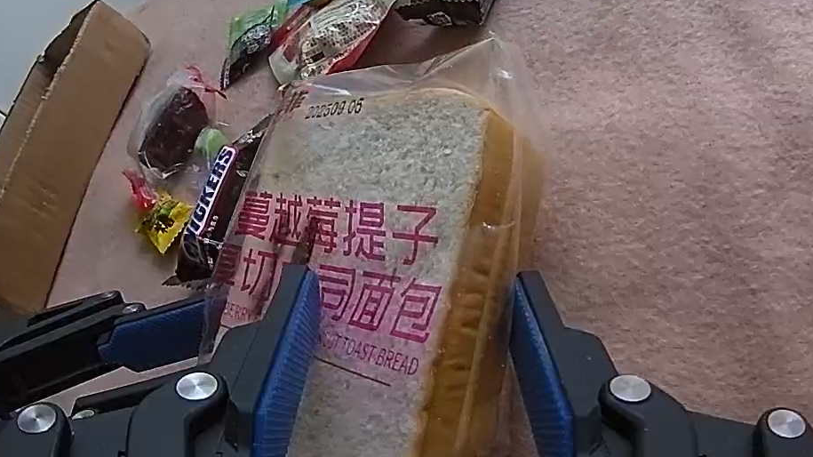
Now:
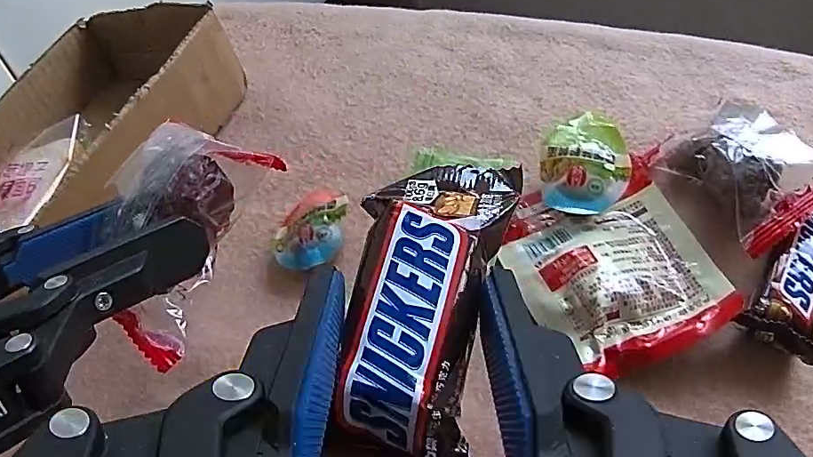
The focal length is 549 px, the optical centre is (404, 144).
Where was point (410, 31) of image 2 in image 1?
out of view
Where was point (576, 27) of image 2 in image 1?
out of view
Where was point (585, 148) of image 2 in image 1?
out of view
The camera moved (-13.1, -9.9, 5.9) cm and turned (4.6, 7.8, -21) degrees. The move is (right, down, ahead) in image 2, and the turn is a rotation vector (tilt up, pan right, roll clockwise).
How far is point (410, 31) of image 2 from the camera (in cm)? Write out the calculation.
In image 1: out of view, so can't triangulate
Depth ≈ 35.2 cm
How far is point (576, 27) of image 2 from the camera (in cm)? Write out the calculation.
In image 1: out of view, so can't triangulate
Depth ≈ 31.7 cm
